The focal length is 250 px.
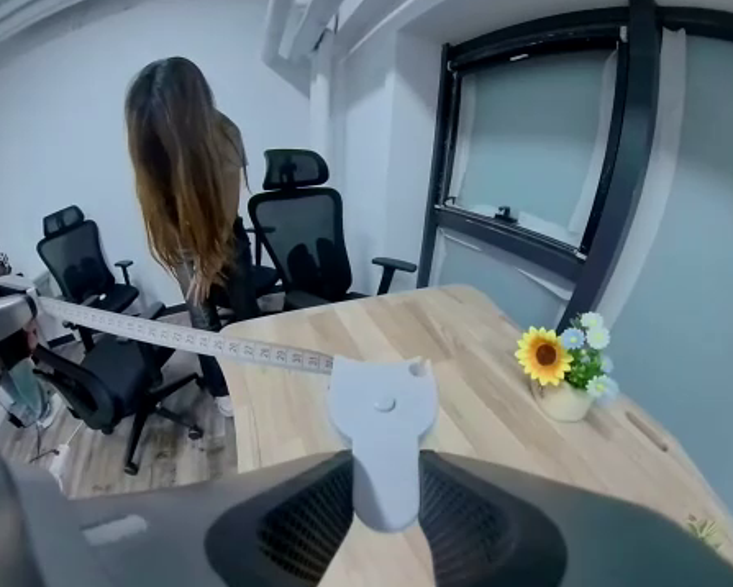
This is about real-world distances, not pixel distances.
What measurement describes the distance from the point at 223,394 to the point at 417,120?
173.2cm

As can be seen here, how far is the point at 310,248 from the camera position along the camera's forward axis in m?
1.184

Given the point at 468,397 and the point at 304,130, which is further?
the point at 304,130

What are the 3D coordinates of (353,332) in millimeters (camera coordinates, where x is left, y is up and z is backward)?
(32, -91, -581)

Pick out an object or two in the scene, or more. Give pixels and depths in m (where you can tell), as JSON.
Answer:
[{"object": "tape", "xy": [176, 335]}, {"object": "case", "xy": [384, 423], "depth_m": 0.104}]

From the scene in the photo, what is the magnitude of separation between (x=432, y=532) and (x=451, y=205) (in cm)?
143.3

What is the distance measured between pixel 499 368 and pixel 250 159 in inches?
86.25

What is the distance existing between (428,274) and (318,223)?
74.8cm

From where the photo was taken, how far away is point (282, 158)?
1.027 m

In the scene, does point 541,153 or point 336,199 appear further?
point 336,199

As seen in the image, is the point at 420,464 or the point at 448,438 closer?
the point at 420,464

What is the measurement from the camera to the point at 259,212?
0.977 metres

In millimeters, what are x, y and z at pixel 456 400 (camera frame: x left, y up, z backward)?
(-160, -189, -393)

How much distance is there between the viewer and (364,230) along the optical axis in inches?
62.92

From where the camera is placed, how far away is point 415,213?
1360 mm

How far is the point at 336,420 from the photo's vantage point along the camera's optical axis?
10.8 centimetres

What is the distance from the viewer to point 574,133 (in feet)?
2.085

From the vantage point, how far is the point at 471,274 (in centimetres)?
125.4
